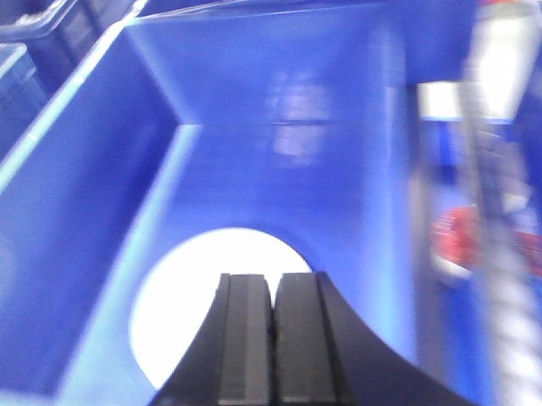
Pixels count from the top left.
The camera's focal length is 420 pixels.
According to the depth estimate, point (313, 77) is 55.7 cm from the camera.
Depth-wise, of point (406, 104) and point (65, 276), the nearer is point (65, 276).
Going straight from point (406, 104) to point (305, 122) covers 14.0 cm.
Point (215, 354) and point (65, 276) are 42.6 cm apart.
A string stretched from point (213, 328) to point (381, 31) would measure 48.9 cm.
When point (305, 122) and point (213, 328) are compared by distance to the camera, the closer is point (213, 328).
